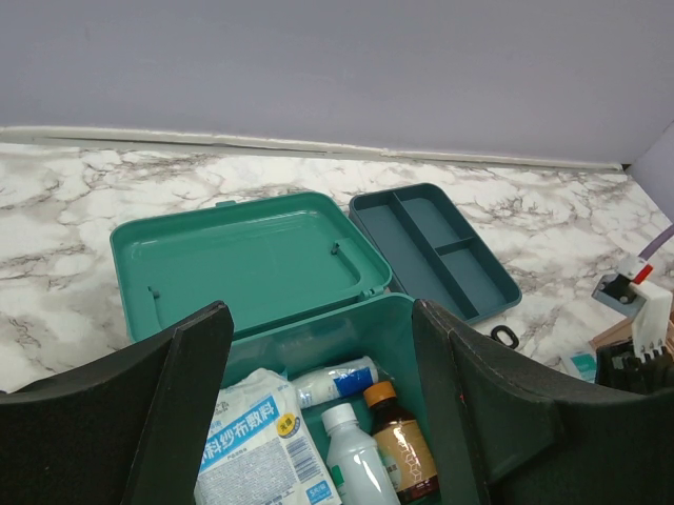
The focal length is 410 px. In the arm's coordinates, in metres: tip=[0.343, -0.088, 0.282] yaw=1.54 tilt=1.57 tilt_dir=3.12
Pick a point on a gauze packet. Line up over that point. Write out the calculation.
Gauze packet: pixel (258, 447)
Going straight down, the gripper lands at: (266, 453)
Gap right in the image: about -0.006 m
Gap up in the image: about 0.004 m
Image right, in the arm's axes = (cos(yaw), sin(yaw)) = (cos(1.54), sin(1.54)) = (0.031, 1.000)
Image up, in the arm's axes = (-sin(yaw), cos(yaw)) = (-1.000, 0.031)
Move = gap right * image right + gap up * image up = -0.006 * (0.031, 1.000) + 0.004 * (-1.000, 0.031) = (-0.004, -0.006) m
New position = tip + move = (0.343, -0.088) + (-0.004, -0.006) = (0.339, -0.094) m
Distance to move = sqrt((-0.004)^2 + (-0.006)^2) = 0.007 m
Lined up before the move (within 0.02 m)? 0.007 < 0.02, so yes
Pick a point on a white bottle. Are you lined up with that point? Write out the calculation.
White bottle: pixel (353, 458)
Going straight down, the gripper lands at: (266, 453)
Gap right in the image: about 0.072 m
Gap up in the image: about 0.007 m
Image right, in the arm's axes = (cos(yaw), sin(yaw)) = (cos(1.54), sin(1.54)) = (0.031, 1.000)
Image up, in the arm's axes = (-sin(yaw), cos(yaw)) = (-1.000, 0.031)
Move = gap right * image right + gap up * image up = 0.072 * (0.031, 1.000) + 0.007 * (-1.000, 0.031) = (-0.005, 0.072) m
New position = tip + move = (0.343, -0.088) + (-0.005, 0.072) = (0.338, -0.016) m
Distance to move = sqrt((-0.005)^2 + 0.072^2) = 0.072 m
Lined up (within 0.02 m)? 0.072 >= 0.02, so no
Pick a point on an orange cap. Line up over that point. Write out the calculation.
Orange cap: pixel (379, 394)
Going straight down, the gripper lands at: (266, 453)
Gap right in the image: about 0.100 m
Gap up in the image: about 0.065 m
Image right, in the arm's axes = (cos(yaw), sin(yaw)) = (cos(1.54), sin(1.54)) = (0.031, 1.000)
Image up, in the arm's axes = (-sin(yaw), cos(yaw)) = (-1.000, 0.031)
Move = gap right * image right + gap up * image up = 0.100 * (0.031, 1.000) + 0.065 * (-1.000, 0.031) = (-0.062, 0.102) m
New position = tip + move = (0.343, -0.088) + (-0.062, 0.102) = (0.281, 0.014) m
Distance to move = sqrt((-0.062)^2 + 0.102^2) = 0.119 m
Lined up before the move (within 0.02 m)? 0.119 >= 0.02, so no
